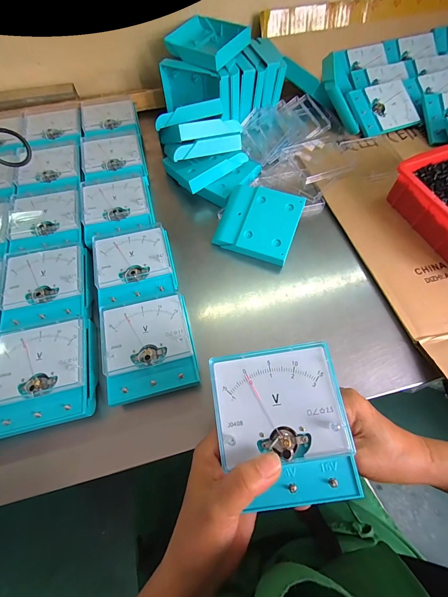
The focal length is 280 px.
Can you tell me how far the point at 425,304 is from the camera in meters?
0.368

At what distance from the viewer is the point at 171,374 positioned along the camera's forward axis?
1.025ft

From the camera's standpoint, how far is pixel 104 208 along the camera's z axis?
0.424 metres

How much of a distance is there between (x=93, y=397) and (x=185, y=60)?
0.554 meters

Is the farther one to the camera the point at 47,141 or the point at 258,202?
the point at 47,141

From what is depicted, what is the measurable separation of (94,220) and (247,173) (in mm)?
257

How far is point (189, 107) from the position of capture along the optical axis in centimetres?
45.8

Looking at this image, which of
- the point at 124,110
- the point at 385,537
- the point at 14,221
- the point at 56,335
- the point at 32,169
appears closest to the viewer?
the point at 56,335

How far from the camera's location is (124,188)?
442mm

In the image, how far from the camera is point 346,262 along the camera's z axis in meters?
0.410

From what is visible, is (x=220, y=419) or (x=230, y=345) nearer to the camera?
(x=220, y=419)

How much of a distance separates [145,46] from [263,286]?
527mm

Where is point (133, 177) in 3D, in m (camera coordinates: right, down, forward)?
(-0.147, -0.196, 0.457)

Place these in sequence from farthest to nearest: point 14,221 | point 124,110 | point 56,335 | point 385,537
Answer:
point 124,110 → point 14,221 → point 385,537 → point 56,335

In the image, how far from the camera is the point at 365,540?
32.8 cm

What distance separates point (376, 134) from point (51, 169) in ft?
1.880

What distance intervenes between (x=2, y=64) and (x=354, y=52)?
676 mm

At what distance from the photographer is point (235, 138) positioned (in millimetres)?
453

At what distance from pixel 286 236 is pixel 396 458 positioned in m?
0.281

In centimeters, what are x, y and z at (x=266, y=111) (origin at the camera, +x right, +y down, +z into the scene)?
(8.0, -35.0, 52.8)

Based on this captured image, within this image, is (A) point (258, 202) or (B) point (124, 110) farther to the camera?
(B) point (124, 110)

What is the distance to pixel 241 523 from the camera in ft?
0.737

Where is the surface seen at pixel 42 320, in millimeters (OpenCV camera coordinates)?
(-219, 27, 340)
